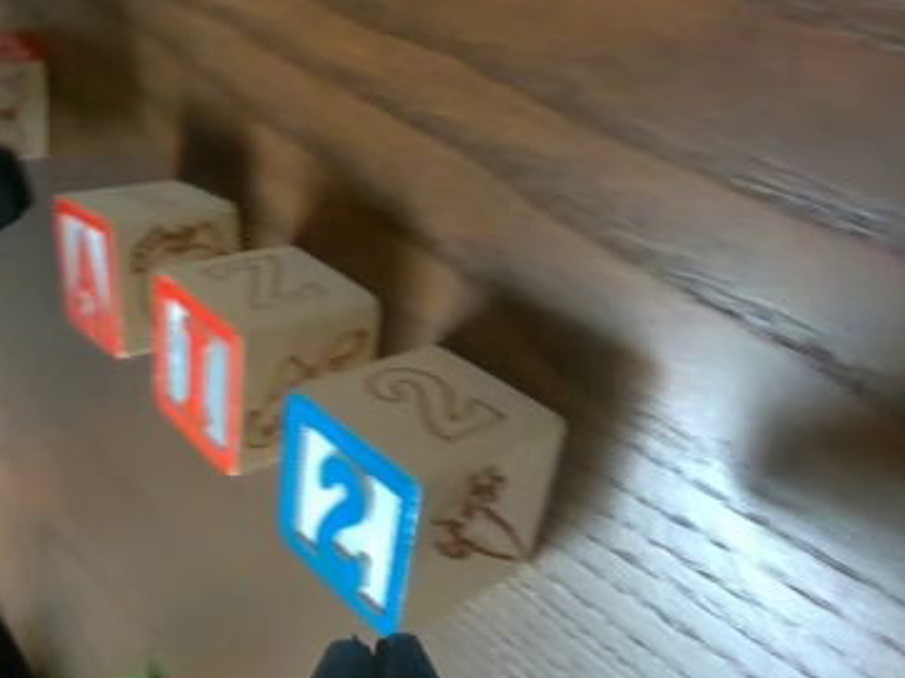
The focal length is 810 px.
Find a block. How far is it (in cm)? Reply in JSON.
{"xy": [266, 321], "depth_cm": 13.2}
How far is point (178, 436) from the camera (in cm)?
23.0
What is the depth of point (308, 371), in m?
0.14
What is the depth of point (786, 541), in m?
0.10
